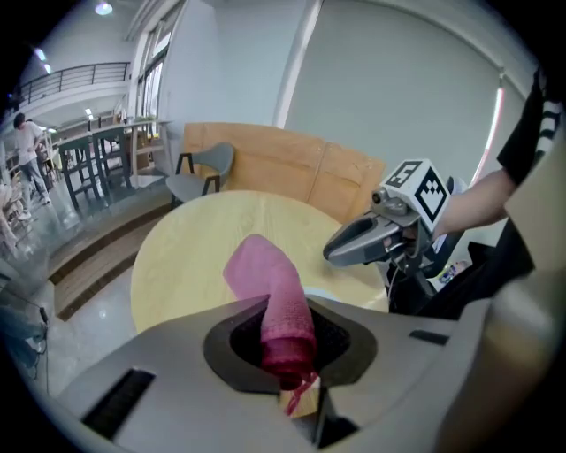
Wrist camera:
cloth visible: Y
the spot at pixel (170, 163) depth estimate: 54.3 in
